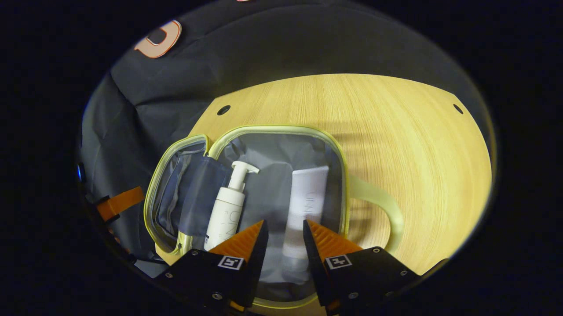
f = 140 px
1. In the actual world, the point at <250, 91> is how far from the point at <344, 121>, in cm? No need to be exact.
35 centimetres.
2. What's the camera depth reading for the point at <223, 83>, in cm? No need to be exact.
39 centimetres.
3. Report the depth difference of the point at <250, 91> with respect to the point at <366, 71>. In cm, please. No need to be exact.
14 centimetres.
